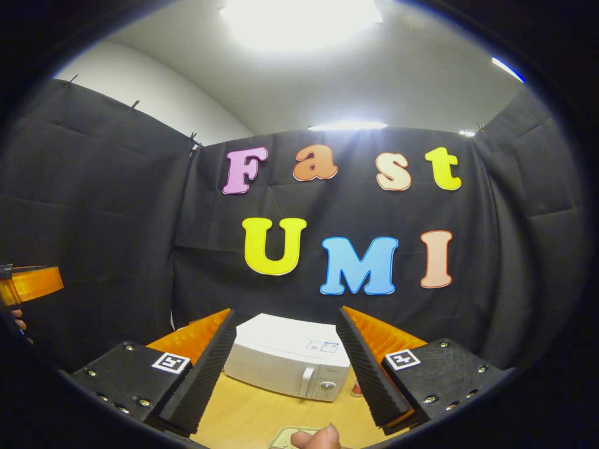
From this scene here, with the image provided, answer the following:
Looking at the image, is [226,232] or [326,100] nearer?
[226,232]

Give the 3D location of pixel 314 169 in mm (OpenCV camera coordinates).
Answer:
(81, -316, 990)

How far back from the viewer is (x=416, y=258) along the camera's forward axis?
2.539 ft

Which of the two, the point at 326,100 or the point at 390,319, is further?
the point at 326,100

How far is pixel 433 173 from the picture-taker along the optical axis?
0.860 m

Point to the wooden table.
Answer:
[251, 415]

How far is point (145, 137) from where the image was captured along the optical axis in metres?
0.812

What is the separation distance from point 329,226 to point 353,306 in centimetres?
42.1

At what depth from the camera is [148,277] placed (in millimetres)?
838

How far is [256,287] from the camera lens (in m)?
0.889

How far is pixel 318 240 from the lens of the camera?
0.893m

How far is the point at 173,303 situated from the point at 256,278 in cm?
60.4

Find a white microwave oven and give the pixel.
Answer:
(289, 362)

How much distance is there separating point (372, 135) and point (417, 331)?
1.167 m

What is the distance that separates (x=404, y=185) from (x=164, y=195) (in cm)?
130.8

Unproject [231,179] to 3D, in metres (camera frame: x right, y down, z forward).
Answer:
(-0.374, -0.289, 1.047)

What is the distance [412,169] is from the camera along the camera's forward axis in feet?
2.929

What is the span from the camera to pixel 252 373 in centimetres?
42.9

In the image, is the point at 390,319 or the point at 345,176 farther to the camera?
the point at 345,176
